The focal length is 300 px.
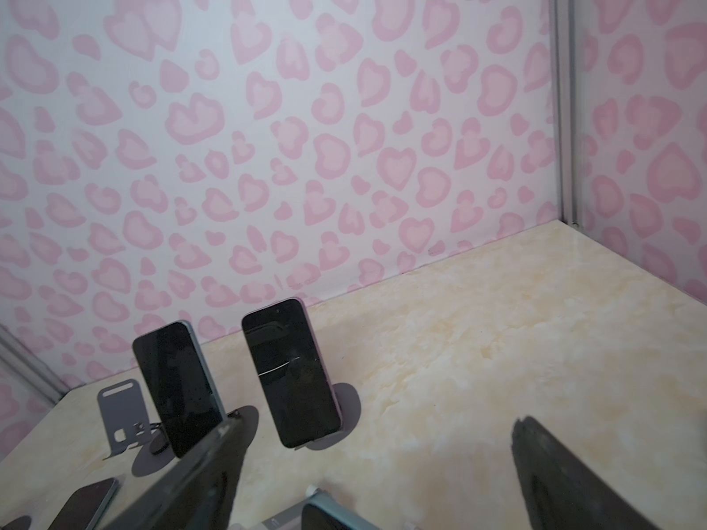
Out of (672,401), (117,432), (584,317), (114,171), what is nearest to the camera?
(672,401)

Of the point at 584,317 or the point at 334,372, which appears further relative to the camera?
the point at 334,372

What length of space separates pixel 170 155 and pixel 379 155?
0.367 meters

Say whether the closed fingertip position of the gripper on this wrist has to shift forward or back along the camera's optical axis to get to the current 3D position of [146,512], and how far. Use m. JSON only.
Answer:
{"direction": "back", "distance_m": 0.031}

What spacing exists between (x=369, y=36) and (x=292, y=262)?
396 mm

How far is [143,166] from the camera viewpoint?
0.554 m

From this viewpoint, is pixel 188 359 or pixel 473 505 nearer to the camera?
pixel 473 505

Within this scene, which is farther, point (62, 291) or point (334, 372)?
point (62, 291)

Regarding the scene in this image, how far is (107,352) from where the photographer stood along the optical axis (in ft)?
2.368

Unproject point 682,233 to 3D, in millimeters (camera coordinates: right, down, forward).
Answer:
(443, -40, 365)

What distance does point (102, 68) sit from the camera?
0.496m

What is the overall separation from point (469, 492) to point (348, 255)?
0.431 metres

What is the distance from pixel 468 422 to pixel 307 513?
205 millimetres

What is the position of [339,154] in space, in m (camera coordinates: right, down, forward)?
(-0.023, -0.186, 0.536)

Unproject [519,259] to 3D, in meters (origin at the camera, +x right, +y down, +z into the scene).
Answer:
(0.289, -0.009, 0.492)

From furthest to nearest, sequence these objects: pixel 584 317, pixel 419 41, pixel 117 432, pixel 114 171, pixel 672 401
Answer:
1. pixel 114 171
2. pixel 419 41
3. pixel 117 432
4. pixel 584 317
5. pixel 672 401

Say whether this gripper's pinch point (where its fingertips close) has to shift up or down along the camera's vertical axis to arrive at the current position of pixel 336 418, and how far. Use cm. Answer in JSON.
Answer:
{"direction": "down", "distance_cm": 10.5}

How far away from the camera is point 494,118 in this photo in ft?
1.656

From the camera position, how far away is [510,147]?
1.716 feet

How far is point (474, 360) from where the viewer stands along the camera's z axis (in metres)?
0.364

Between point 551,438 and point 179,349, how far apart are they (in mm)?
387

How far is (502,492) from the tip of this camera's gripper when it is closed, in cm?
23.6

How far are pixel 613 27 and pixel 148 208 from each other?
2.588ft

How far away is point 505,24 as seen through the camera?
44.8cm

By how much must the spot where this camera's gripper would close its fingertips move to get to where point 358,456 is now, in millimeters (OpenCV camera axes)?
(0, 146, 230)

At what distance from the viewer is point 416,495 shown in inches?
10.64

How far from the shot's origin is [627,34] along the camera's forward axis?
362 millimetres
